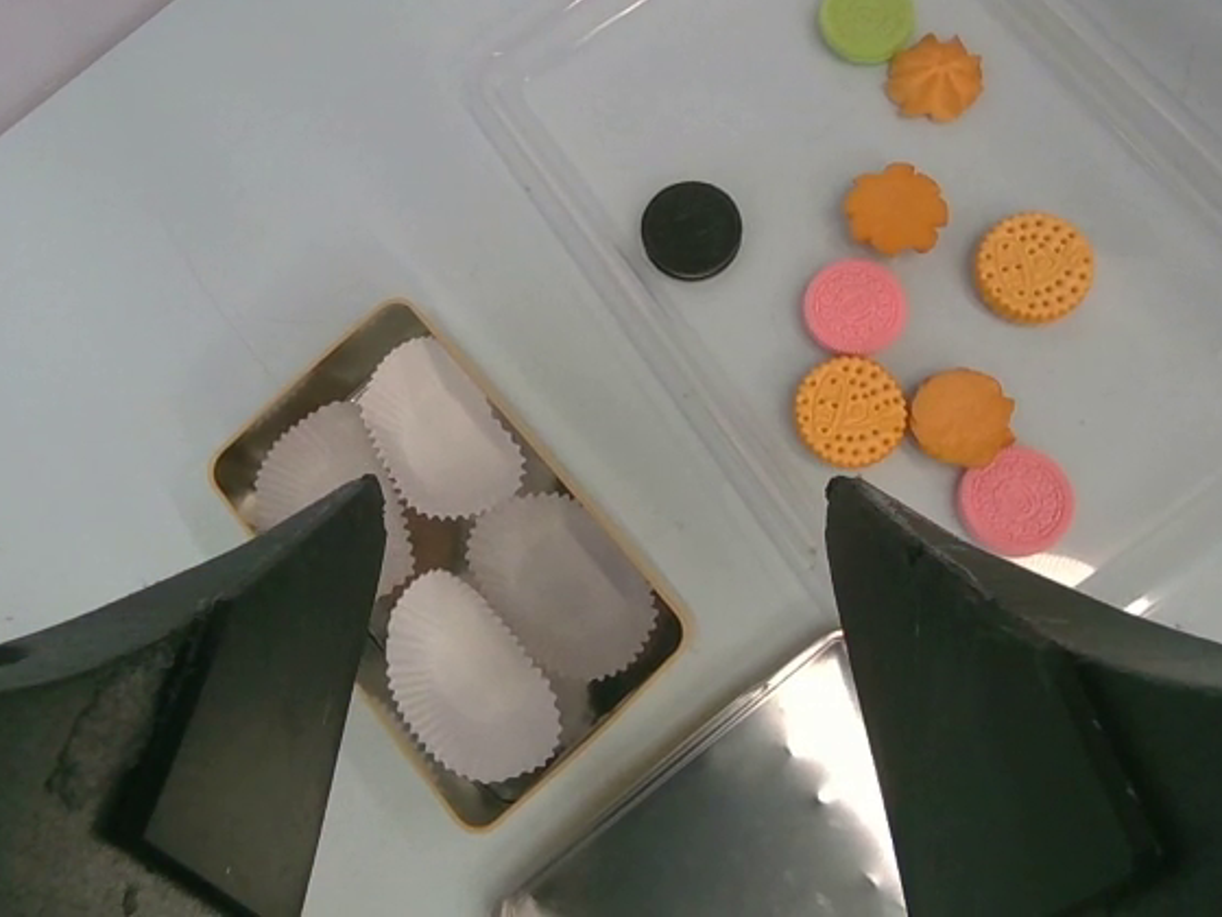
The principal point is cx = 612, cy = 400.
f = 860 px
(1) Give three numbers, x, y, z, in metres: the position of the cookies relative to the camera, with axes x right, y up, z backward.
Solution: 0.107, 0.041, -0.375
